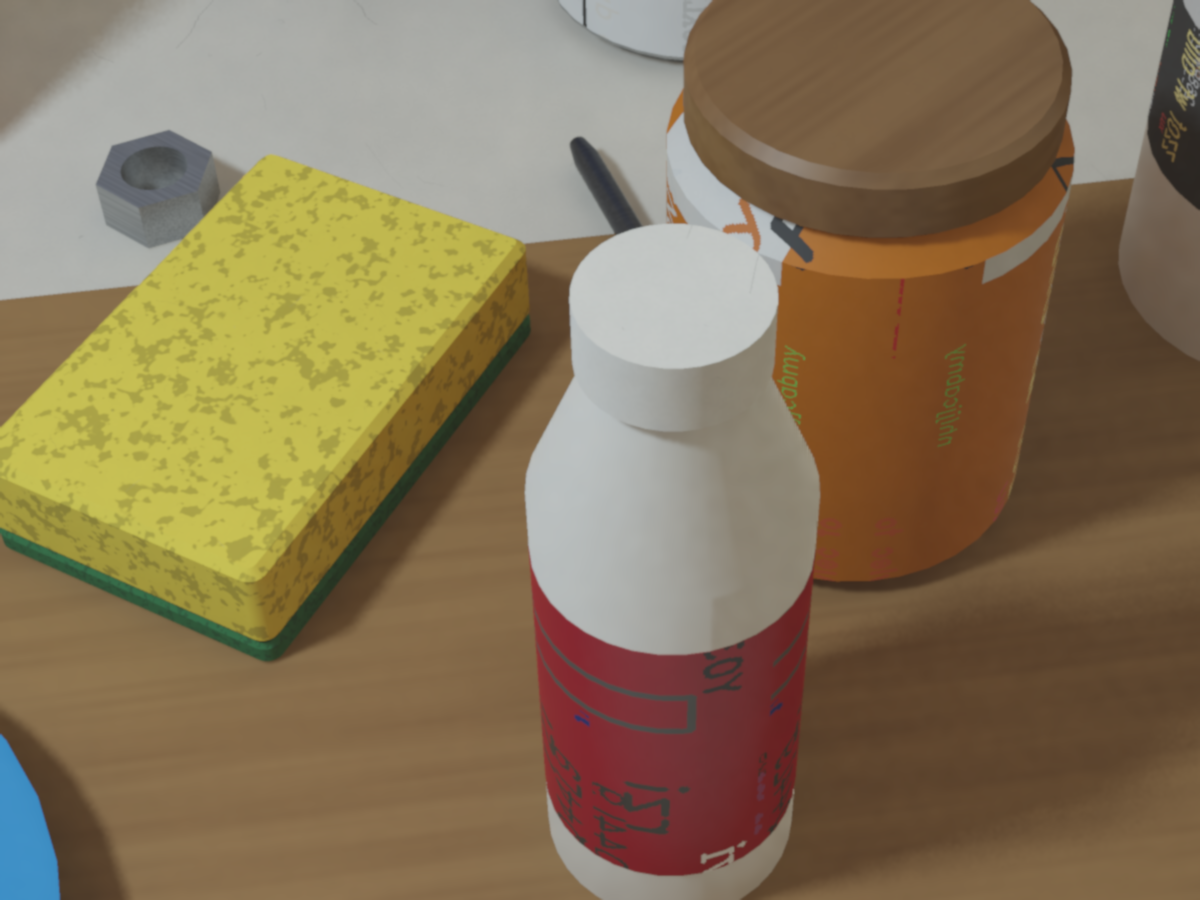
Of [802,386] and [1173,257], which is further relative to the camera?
[1173,257]

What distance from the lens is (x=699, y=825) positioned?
0.365m

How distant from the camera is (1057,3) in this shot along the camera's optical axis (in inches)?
22.68

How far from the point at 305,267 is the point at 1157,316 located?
19.5cm

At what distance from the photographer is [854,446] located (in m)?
0.402

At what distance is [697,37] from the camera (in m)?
0.383

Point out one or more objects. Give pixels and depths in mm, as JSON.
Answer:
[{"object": "bottle", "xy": [671, 573], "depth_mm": 315}, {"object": "jar", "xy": [888, 242], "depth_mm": 368}]

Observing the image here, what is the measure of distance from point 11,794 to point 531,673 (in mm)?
104

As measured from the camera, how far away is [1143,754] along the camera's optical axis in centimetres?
41.0

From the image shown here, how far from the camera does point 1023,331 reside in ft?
1.305

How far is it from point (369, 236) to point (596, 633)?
170mm

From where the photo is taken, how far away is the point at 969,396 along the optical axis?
1.307ft

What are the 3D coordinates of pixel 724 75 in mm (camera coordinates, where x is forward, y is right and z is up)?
(376, 22, 67)

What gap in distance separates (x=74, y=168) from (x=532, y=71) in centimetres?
12.2

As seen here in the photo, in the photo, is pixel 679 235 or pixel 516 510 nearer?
pixel 679 235

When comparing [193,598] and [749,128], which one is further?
[193,598]

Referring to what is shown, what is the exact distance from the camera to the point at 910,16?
15.21 inches

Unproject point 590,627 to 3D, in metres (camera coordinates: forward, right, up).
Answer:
(0.329, -0.001, -0.028)
